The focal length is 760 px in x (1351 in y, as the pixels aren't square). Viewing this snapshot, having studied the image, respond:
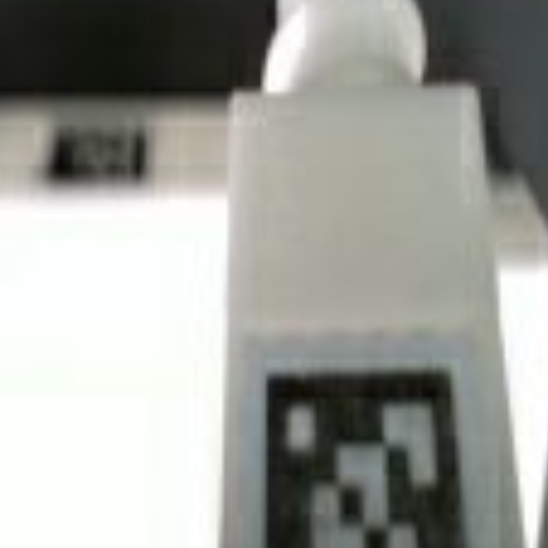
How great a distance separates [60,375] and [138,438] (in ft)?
0.073

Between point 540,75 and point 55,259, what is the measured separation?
0.406ft

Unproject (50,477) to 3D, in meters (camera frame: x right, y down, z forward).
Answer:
(-0.059, 0.030, 0.207)

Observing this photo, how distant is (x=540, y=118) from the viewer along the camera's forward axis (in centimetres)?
19.5

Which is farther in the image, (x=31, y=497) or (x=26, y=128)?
(x=31, y=497)

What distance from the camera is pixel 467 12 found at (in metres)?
0.185

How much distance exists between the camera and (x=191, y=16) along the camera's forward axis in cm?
18.0

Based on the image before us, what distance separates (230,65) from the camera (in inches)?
7.22

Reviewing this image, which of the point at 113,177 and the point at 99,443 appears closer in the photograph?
the point at 113,177

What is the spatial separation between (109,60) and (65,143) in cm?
1.7

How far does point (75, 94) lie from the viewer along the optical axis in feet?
0.597

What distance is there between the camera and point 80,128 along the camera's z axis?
176mm

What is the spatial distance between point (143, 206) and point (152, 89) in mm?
30

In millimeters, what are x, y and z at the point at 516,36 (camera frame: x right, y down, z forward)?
(61, -33, 188)

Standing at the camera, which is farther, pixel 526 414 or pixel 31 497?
pixel 31 497

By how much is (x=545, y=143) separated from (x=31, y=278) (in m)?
0.132

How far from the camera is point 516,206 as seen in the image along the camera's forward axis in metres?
0.188

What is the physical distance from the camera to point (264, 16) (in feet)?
0.593

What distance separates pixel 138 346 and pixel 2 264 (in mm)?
34

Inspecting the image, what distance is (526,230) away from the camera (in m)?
0.181

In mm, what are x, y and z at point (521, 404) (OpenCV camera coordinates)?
(59, 18, 181)
